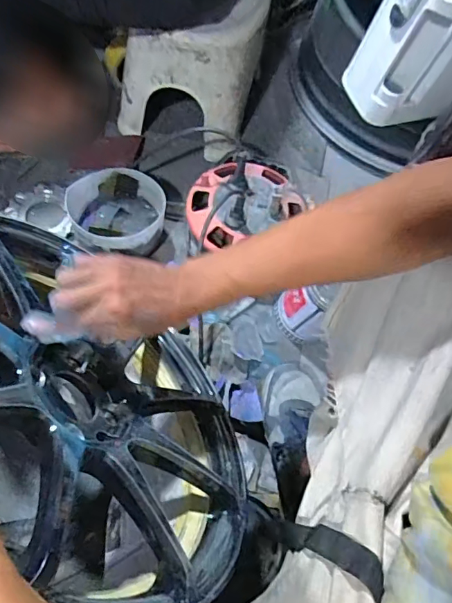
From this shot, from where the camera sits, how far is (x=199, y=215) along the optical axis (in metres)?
0.813

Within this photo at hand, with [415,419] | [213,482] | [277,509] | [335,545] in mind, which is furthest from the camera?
[277,509]

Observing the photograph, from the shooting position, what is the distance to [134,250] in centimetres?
77.6

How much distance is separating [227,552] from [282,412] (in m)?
0.306

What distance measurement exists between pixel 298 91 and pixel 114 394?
80.3cm

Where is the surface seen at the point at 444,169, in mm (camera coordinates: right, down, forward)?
(157, -95, 385)

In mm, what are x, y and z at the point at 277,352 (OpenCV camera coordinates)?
(82, 91, 821)

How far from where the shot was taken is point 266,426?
726 millimetres

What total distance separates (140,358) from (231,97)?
49.7cm

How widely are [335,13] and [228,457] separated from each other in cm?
77.6

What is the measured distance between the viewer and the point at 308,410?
729 mm

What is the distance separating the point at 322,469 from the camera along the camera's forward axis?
472 millimetres

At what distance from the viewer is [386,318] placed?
471 millimetres

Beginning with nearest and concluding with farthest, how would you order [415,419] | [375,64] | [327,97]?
1. [415,419]
2. [375,64]
3. [327,97]

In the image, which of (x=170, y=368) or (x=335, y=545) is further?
(x=170, y=368)

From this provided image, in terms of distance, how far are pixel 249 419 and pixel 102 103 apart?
0.718 meters

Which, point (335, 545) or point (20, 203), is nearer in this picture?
point (335, 545)

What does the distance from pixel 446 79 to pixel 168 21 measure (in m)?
0.389

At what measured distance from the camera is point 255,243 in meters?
0.450

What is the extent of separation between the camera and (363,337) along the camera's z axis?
49.1 centimetres

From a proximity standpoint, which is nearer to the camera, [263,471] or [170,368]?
[170,368]

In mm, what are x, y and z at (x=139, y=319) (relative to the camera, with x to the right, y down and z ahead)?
(-85, 19, 444)

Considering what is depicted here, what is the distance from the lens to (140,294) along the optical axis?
1.442ft
